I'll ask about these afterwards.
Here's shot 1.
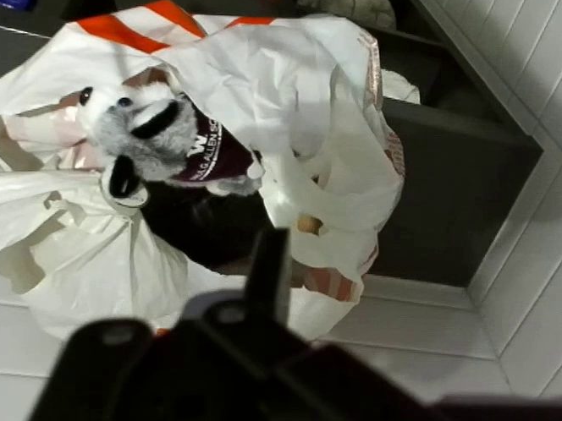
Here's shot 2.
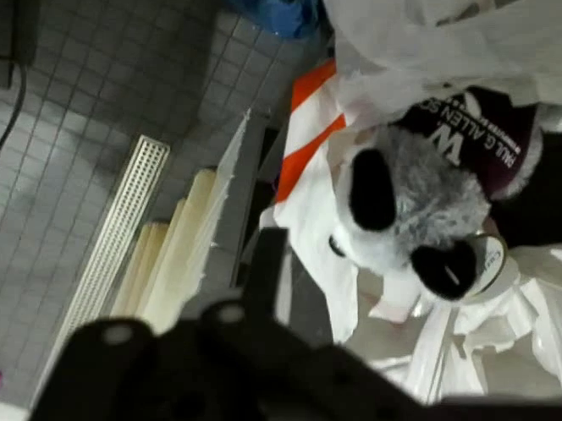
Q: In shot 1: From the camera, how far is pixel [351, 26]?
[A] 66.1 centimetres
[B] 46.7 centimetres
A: [B]
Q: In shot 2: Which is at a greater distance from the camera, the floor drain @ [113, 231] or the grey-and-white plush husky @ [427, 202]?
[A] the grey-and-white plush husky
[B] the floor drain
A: [B]
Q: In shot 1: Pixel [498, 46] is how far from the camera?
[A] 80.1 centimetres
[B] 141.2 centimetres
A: [A]
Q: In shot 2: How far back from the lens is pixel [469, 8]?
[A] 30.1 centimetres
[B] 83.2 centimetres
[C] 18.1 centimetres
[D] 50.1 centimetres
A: [C]
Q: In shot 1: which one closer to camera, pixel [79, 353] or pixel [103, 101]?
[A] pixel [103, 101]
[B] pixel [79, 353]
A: [B]
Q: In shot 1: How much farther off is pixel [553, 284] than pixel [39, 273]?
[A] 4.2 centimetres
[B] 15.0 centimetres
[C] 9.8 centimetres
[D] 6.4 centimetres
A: [B]
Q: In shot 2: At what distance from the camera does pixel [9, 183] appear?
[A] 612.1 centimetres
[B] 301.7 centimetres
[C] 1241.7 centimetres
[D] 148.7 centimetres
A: [D]
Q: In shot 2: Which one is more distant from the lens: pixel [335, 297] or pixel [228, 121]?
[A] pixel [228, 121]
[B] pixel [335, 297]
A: [A]
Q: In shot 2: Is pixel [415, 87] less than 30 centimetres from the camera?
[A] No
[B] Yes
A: [B]
